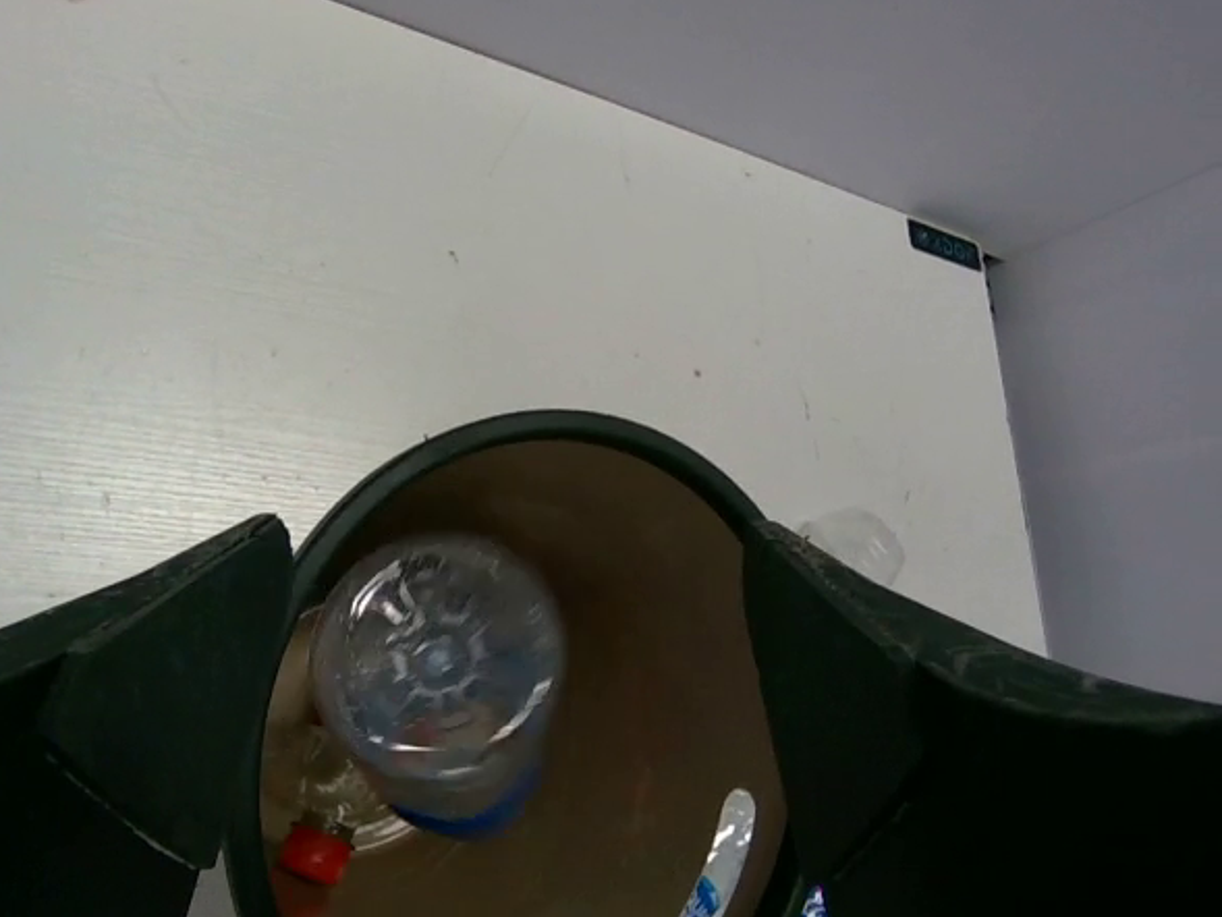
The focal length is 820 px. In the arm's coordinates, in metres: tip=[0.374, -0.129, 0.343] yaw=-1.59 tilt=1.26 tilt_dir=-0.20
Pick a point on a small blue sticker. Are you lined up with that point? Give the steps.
Small blue sticker: at (708, 897)
Spot straight below the gripper: (224, 651)
Offset right in the picture ≈ 0.135 m
Offset up in the picture ≈ -0.089 m
Picture right, in the arm's axes = (cos(yaw), sin(yaw)) = (cos(-1.59), sin(-1.59)) = (-0.019, -1.000)
Picture up, in the arm's axes = (-sin(yaw), cos(yaw)) = (1.000, -0.019)
Move = offset right × picture right + offset up × picture up = 0.135 × (-0.019, -1.000) + (-0.089) × (1.000, -0.019) = (-0.092, -0.133) m
Target = tip + move = (0.374, -0.129) + (-0.092, -0.133) = (0.282, -0.262) m
Length of the move = √((-0.092)² + (-0.133)²) = 0.162 m
Lined up (within 0.02 m)? 0.162 ≥ 0.02, so no
